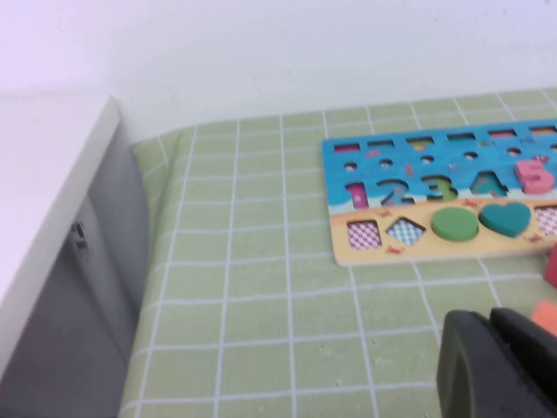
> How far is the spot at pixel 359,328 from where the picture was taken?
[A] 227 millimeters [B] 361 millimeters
[B] 361 millimeters
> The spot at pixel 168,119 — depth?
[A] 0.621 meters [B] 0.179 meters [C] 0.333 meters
[A] 0.621 meters
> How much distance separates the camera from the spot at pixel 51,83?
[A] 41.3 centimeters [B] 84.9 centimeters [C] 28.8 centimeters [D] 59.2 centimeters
[D] 59.2 centimeters
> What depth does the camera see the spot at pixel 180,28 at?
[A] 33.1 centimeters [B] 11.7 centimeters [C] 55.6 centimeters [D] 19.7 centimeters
[C] 55.6 centimeters
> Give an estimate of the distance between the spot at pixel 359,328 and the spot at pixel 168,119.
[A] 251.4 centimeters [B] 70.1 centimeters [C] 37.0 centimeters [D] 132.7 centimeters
[C] 37.0 centimeters
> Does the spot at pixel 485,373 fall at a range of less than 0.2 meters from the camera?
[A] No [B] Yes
[B] Yes
